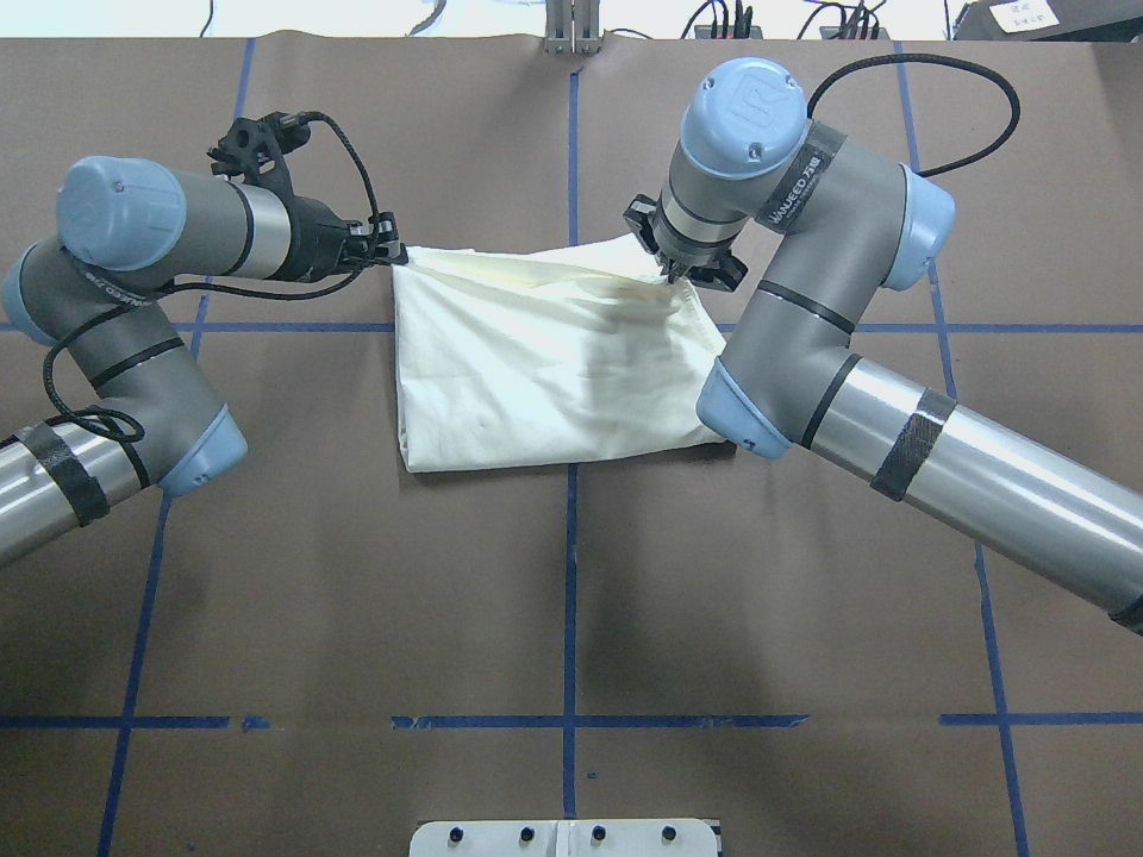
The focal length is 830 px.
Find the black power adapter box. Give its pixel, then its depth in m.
(978, 20), 1.122 m
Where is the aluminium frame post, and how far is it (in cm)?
(572, 26), 99.5 cm
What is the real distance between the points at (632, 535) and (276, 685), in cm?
35.9
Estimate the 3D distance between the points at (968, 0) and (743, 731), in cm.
104.9
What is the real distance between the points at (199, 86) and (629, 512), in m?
0.74
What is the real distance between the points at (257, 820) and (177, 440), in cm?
34.3
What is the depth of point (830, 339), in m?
0.57
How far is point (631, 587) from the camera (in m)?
0.80
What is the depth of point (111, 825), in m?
0.72
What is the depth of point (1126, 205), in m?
0.97
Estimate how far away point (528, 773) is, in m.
0.74
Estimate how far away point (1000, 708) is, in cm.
76.5
